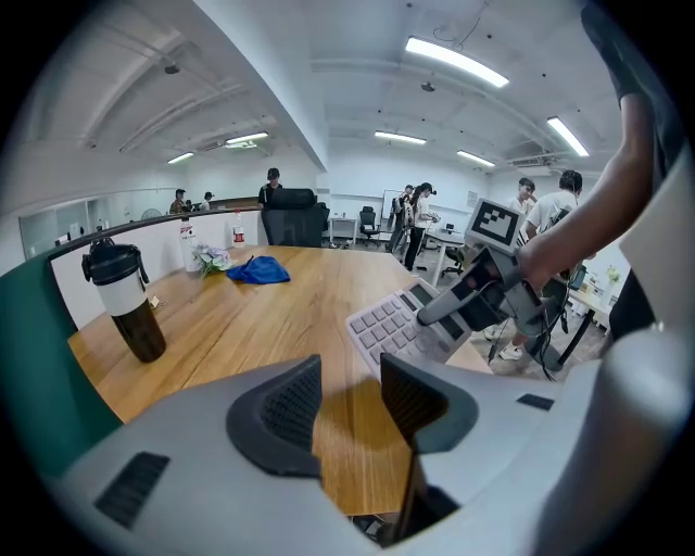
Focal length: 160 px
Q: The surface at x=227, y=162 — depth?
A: 3731 millimetres
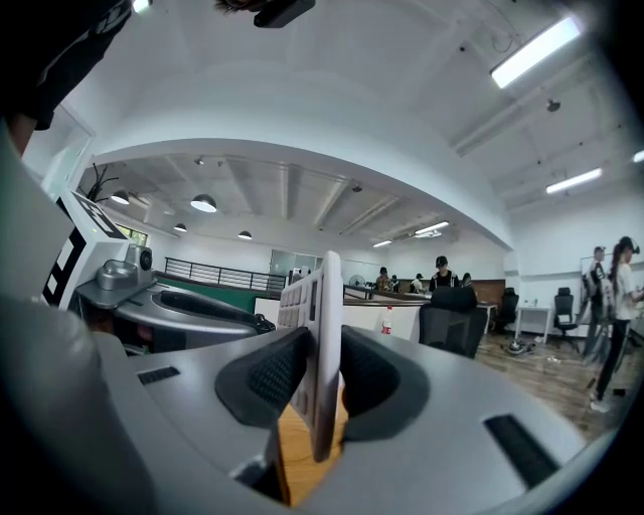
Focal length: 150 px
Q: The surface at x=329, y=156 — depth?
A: 1143 millimetres
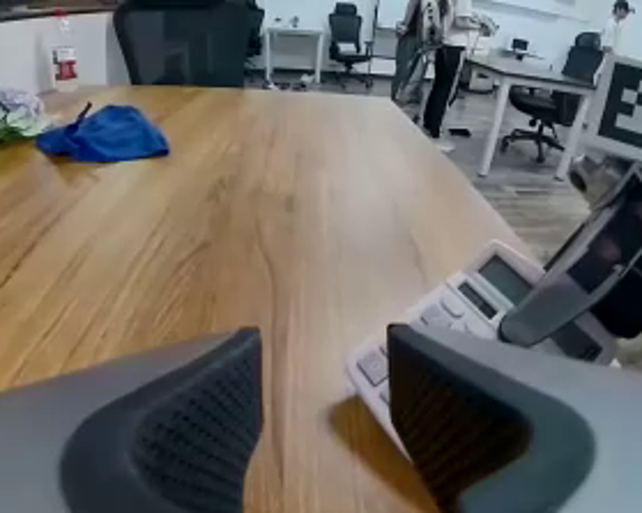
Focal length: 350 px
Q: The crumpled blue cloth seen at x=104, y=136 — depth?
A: 471 millimetres
